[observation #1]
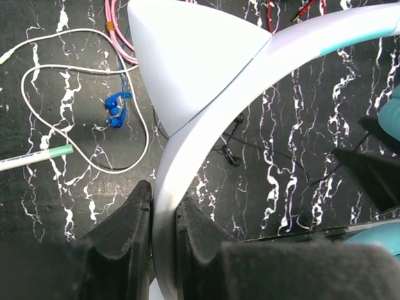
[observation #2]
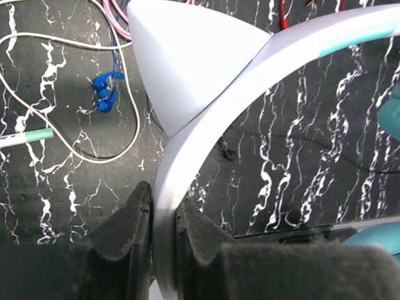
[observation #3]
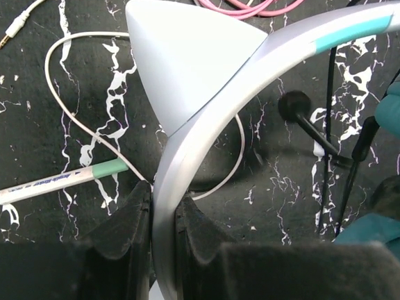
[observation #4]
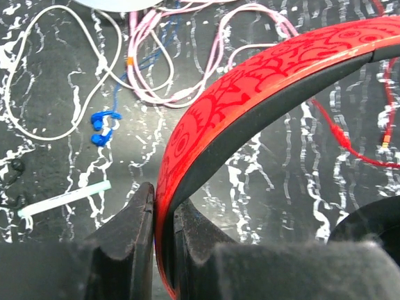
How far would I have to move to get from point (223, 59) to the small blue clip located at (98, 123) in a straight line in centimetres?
Approx. 21.3 cm.
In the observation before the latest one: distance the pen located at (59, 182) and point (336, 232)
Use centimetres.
Approx. 28.6 cm.
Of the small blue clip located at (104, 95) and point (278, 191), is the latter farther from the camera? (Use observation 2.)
Yep.
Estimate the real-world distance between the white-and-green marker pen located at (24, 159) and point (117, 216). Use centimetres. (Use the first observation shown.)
Approx. 34.2 cm.
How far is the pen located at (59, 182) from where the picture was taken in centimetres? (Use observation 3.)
Approx. 25.3 cm.
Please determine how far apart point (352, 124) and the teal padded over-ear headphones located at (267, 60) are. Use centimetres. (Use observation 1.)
Approx. 57.6 cm.
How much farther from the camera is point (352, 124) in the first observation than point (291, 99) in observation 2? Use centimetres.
10.3 cm.
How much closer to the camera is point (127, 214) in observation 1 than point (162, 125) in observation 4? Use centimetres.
33.5 cm.
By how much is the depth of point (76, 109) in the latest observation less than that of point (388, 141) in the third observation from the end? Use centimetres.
24.5 cm.
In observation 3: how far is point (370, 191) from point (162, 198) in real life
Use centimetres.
Approx. 29.3 cm.
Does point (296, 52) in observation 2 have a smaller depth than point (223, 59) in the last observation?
Yep.
